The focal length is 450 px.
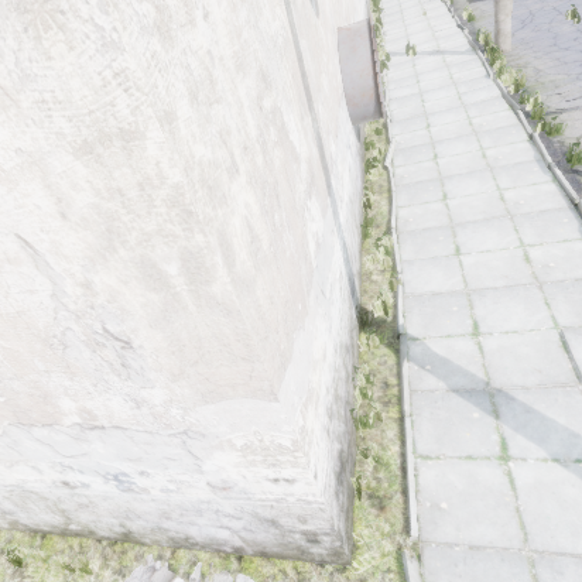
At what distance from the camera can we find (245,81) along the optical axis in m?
3.25

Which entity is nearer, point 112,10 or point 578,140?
point 112,10

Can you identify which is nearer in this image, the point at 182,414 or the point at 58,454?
the point at 182,414

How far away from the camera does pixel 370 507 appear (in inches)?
211

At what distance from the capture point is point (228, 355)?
9.64 ft

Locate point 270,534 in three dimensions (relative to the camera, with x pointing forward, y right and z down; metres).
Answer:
(4.72, -0.24, 2.56)

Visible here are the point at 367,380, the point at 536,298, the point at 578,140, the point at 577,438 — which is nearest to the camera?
the point at 577,438

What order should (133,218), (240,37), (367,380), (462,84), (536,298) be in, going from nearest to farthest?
(133,218), (240,37), (367,380), (536,298), (462,84)

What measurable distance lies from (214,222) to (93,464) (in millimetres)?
3214

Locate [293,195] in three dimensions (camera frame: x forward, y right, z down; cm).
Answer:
(425, -1, -89)

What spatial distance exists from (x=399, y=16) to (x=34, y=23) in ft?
90.4

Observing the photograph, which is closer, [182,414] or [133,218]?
[133,218]

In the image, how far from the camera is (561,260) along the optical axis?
7.74 m

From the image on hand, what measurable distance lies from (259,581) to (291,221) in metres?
3.98

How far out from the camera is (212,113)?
8.51 ft

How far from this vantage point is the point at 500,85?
1351 cm

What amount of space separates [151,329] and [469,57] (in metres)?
17.5

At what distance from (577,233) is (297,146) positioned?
584 centimetres

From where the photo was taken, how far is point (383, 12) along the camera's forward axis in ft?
86.4

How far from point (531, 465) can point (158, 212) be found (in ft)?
16.8

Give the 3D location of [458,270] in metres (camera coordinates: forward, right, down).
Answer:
(8.15, 2.81, -0.35)

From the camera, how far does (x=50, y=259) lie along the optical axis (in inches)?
102

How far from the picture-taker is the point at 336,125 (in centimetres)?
782
